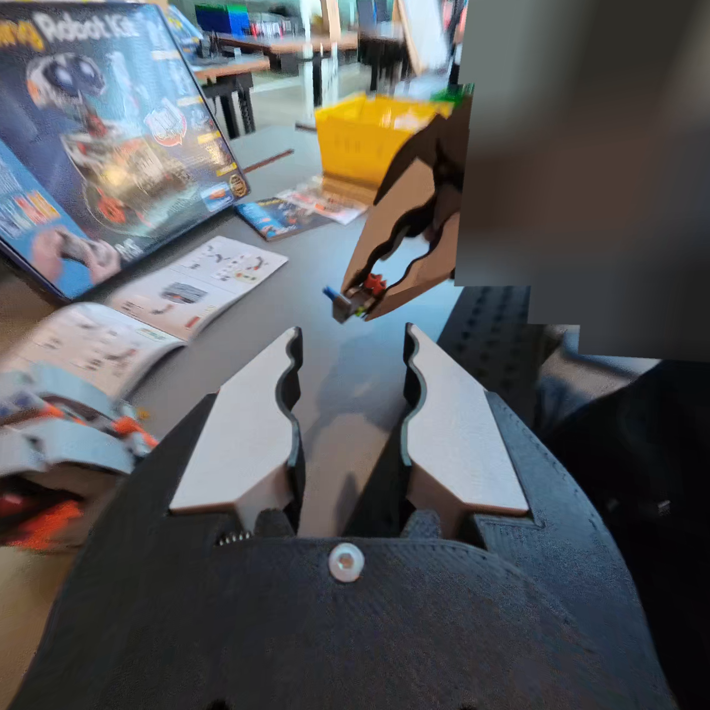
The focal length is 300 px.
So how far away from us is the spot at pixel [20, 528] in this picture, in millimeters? Looking through the camera, the spot at pixel [20, 528] is about 131 mm away.
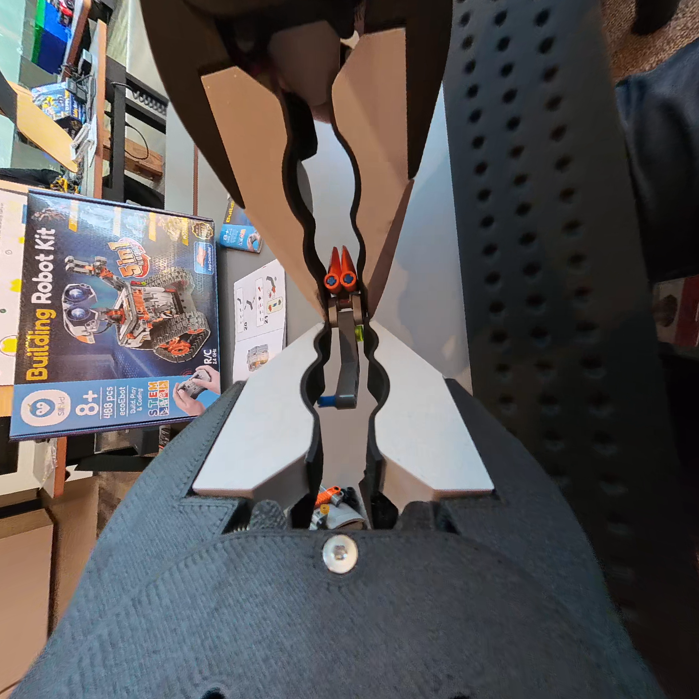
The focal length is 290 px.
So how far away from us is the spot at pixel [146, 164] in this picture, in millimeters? Looking through the camera, the spot at pixel [146, 164] is about 2503 mm away.
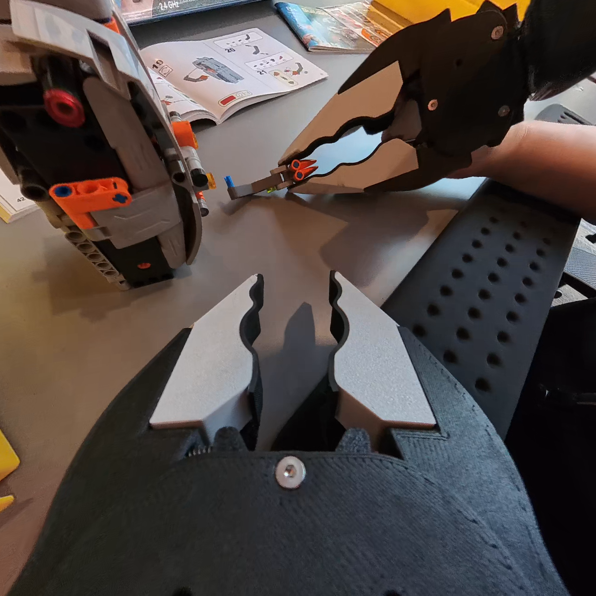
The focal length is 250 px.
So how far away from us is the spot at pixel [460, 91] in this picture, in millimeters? Looking through the camera, the spot at pixel [460, 91] is about 157 mm away.
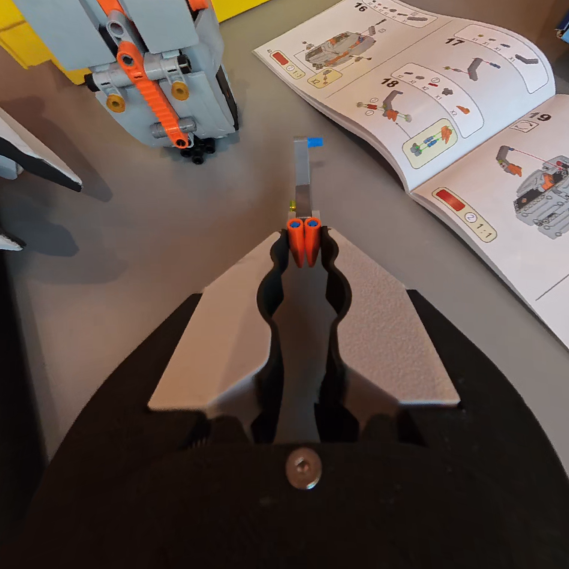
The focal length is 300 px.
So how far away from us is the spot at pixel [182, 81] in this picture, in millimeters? Looking through the camera, the spot at pixel [182, 81] is about 139 mm away.
